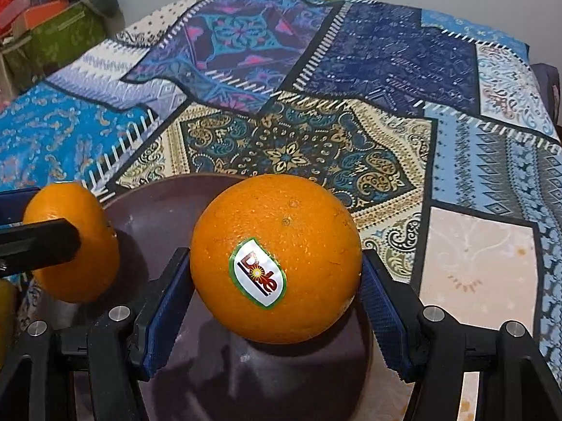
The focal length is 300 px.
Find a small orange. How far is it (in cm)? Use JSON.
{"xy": [275, 246], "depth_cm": 9.1}
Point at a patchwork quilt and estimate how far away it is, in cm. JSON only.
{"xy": [413, 112], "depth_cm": 26.0}
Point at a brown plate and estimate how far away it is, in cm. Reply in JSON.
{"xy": [240, 414], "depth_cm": 11.0}
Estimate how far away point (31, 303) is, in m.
0.145
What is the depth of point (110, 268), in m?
0.128
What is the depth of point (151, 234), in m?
0.177
